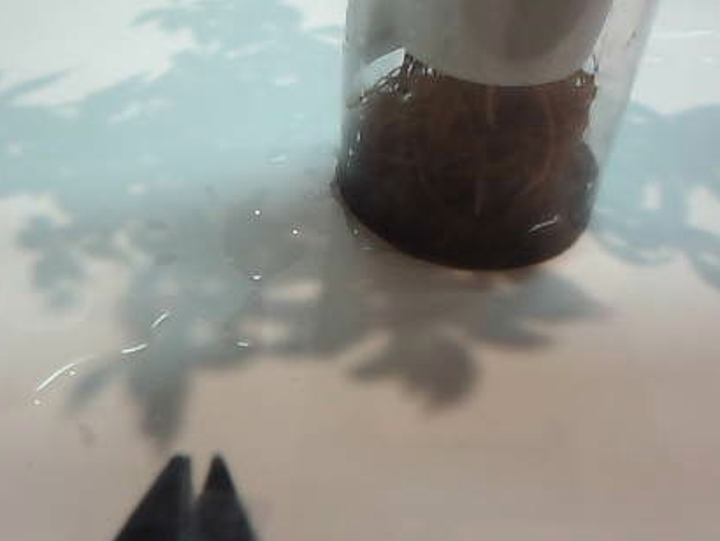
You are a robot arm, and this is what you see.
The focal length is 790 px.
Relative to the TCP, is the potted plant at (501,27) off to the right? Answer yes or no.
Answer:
Yes.
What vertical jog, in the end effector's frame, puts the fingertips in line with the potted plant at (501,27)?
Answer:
Estimate: 3 mm up.
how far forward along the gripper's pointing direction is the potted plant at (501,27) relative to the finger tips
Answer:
Around 157 mm to go.
